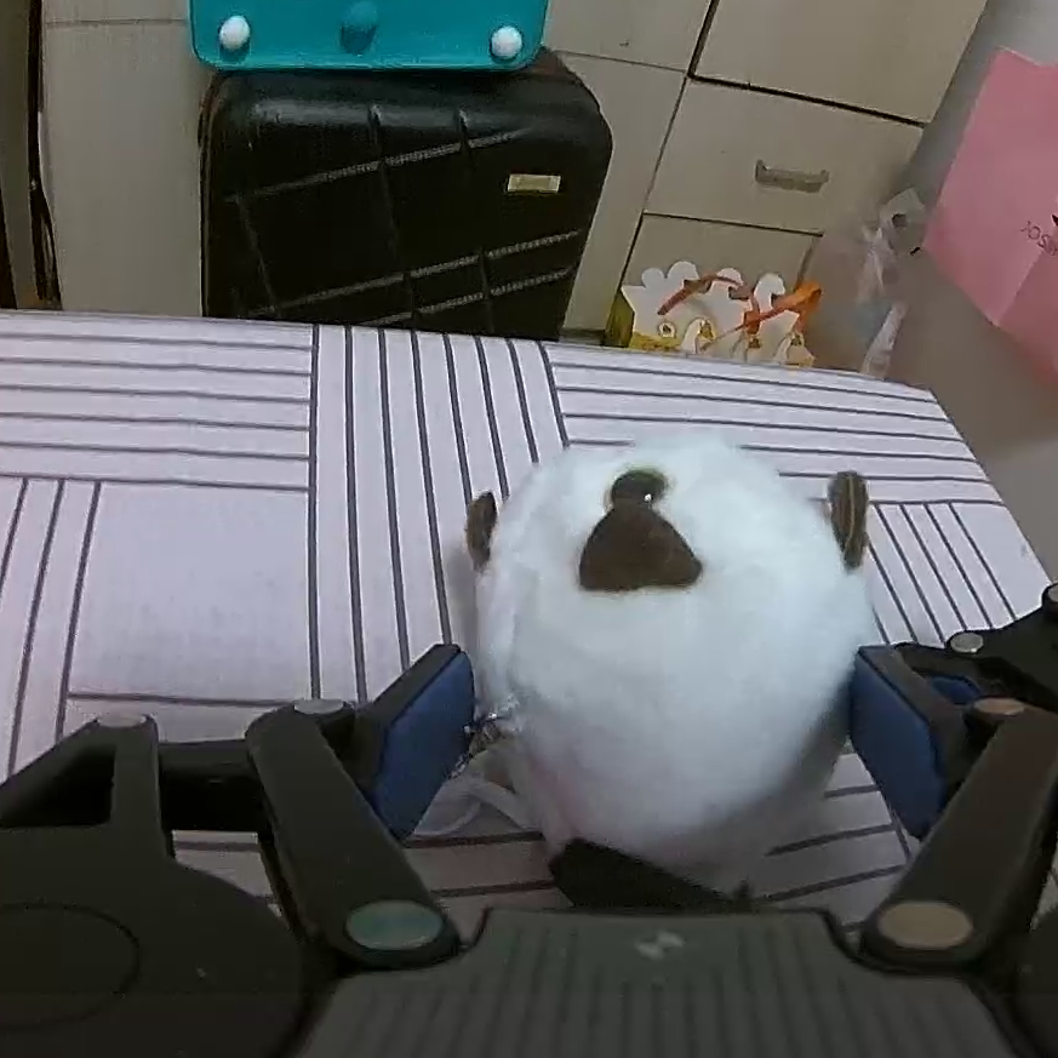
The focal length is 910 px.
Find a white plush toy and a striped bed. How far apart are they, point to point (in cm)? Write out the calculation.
White plush toy: at (673, 661), depth ~ 13.7 cm
Striped bed: at (36, 553), depth ~ 17.6 cm
Difference in the image plane ~ 14.8 cm
Depth difference = 17.6 - 13.7 = 3.9 cm
Distance = sqrt(difference in the image plane**2 + depth difference**2) = sqrt(14.8**2 + 3.9**2) = 15.3 cm
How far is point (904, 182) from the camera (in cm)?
115.3
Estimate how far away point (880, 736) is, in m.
0.131
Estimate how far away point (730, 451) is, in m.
0.163
